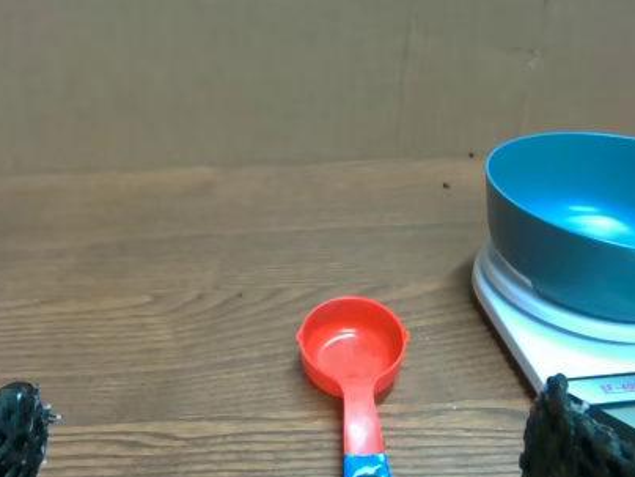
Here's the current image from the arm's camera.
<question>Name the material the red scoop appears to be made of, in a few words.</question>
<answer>Shiny plastic</answer>
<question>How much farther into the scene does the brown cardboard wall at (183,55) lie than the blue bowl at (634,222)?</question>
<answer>5.9 in</answer>
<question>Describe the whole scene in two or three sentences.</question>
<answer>A red scoop with blue wrapping on its handle lies on a brown wood-grain surface. To the right, a blue bowl sits on a white scale, and a plain tan wall stands behind. Dark, textured gripper tips show at the lower left and right edges.</answer>
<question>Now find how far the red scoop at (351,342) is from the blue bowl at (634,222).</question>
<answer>9.3 in</answer>
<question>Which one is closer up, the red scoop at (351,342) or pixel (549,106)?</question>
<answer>The red scoop at (351,342)</answer>
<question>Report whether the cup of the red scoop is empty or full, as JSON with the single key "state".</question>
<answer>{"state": "empty"}</answer>
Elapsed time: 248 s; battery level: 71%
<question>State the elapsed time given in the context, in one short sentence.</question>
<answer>The elapsed time is 248 s.</answer>
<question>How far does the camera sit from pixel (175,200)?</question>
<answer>20.7 in</answer>
